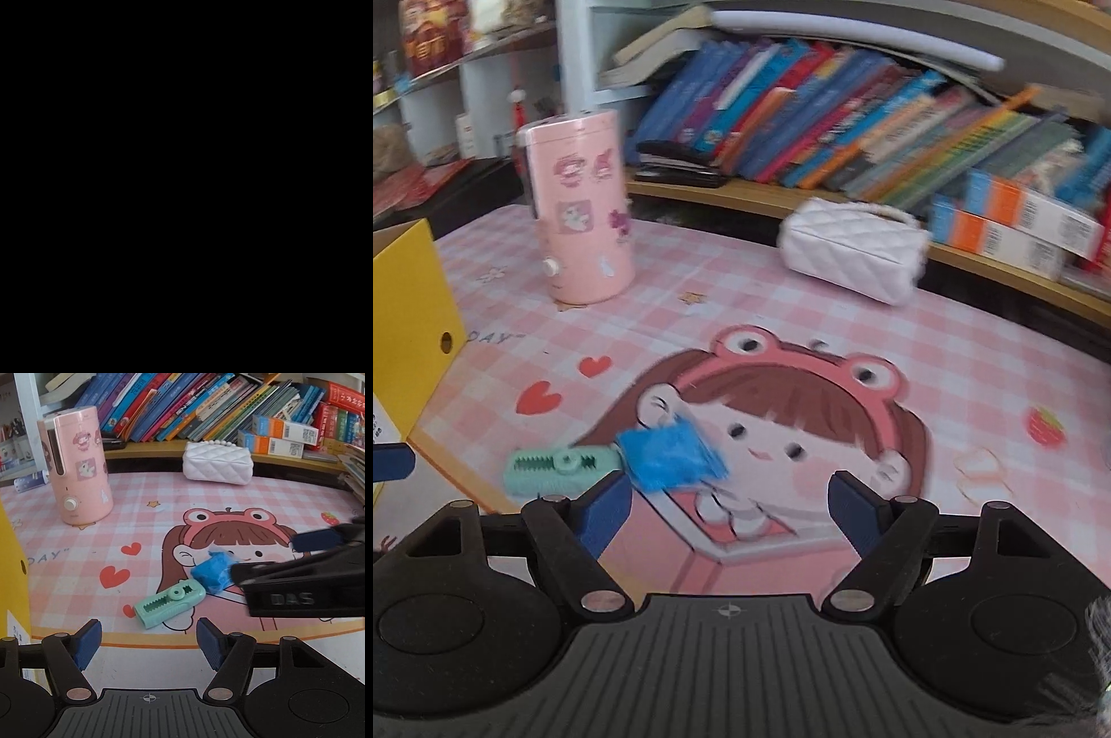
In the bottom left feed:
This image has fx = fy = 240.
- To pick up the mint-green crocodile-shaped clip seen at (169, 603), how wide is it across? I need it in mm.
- That'd be about 25 mm.
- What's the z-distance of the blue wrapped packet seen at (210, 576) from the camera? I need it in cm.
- Maybe 22.0 cm.
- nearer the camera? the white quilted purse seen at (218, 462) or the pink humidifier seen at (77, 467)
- Going with the pink humidifier.
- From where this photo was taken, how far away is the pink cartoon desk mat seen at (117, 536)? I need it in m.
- 0.308 m.
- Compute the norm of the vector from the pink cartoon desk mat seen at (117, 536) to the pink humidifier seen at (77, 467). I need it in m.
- Around 0.104 m.
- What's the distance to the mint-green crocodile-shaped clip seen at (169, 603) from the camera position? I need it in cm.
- I'd estimate 20.7 cm.
